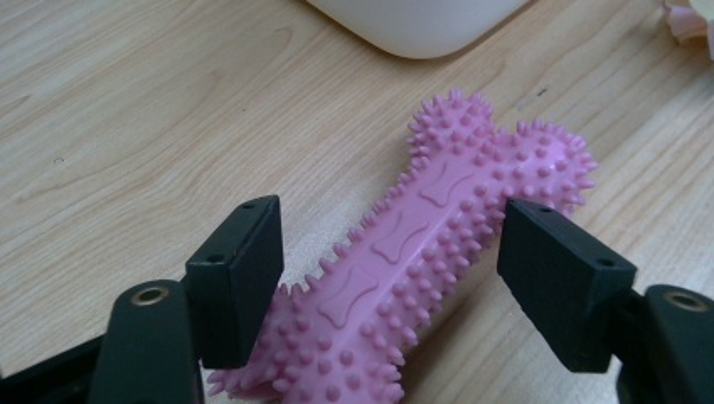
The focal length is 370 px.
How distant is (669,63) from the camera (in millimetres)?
154

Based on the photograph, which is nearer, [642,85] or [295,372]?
[295,372]

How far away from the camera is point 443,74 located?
16.2cm

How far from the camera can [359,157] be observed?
0.146 metres

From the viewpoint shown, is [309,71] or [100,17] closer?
[309,71]

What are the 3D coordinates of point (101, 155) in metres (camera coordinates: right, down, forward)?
(-0.110, -0.020, 0.156)

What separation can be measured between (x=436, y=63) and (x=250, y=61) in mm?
88

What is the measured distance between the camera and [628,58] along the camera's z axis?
0.515ft

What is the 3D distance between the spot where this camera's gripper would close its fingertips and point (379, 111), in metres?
0.062

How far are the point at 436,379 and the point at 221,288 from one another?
7.5 centimetres

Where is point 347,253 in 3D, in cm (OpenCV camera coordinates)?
(-0.2, 1.2, 8.9)

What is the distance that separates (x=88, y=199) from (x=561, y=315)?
16.9 cm

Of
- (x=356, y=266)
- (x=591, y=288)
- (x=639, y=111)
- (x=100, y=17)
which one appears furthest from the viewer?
(x=100, y=17)

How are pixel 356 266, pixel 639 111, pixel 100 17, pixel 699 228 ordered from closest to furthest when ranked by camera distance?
pixel 356 266 → pixel 699 228 → pixel 639 111 → pixel 100 17

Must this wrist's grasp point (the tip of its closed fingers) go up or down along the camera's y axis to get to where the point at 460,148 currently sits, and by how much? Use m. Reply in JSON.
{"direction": "up", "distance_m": 0.022}

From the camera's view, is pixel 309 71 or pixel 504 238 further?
pixel 309 71

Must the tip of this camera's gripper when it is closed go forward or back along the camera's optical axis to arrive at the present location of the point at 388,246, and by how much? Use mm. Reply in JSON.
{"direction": "back", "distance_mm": 26}

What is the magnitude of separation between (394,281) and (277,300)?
1.10 inches

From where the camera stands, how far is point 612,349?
0.216 ft

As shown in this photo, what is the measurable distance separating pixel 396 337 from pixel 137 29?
20.9 cm

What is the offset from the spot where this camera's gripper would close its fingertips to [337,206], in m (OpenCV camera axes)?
(-0.017, -0.006, 0.024)

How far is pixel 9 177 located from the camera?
0.155 m

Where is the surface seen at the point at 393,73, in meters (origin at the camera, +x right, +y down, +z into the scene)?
(0.016, -0.058, 0.165)

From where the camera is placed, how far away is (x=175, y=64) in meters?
0.178

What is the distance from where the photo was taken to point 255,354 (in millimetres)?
79

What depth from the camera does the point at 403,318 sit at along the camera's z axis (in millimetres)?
82

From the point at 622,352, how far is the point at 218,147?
0.147m
